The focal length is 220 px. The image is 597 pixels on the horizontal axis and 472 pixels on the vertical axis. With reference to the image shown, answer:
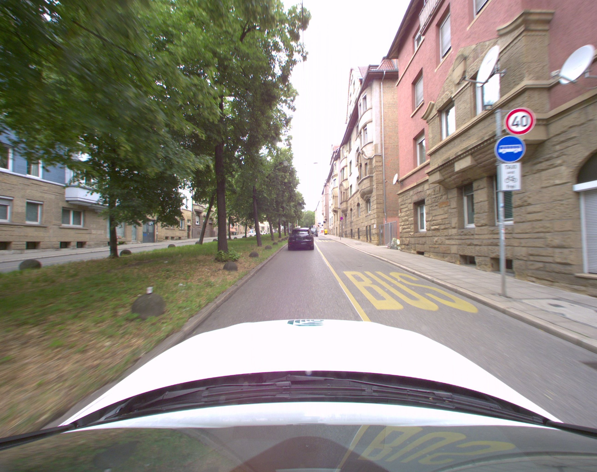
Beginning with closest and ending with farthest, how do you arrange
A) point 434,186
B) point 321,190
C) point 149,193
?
point 149,193 < point 434,186 < point 321,190

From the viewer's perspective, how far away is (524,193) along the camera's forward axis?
647 centimetres

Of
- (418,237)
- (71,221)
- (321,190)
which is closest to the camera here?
(418,237)

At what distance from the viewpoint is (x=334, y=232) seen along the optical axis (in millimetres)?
49642

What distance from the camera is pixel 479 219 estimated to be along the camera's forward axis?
320 inches

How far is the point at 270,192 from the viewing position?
65.1ft

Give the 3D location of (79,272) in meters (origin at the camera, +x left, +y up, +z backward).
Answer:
(6.64, -1.11, -6.66)

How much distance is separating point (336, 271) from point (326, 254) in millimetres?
5717

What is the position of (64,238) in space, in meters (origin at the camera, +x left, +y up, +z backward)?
(18.37, -0.26, -17.22)

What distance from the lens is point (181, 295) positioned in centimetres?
498

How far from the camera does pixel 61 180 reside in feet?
56.0

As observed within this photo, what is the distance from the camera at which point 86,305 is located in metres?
3.95

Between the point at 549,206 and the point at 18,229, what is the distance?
26241 millimetres

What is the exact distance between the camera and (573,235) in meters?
5.33

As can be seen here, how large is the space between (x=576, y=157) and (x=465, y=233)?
4.05 m

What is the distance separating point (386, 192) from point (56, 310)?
67.3ft

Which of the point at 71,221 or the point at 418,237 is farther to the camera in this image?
the point at 71,221

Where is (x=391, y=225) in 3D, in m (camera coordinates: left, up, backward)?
(-6.83, 0.73, -17.17)

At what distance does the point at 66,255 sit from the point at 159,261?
12.2 m

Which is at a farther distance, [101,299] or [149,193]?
[149,193]

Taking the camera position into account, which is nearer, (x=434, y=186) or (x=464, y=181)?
(x=464, y=181)

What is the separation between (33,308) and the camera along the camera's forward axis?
379cm

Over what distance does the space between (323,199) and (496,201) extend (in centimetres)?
5993
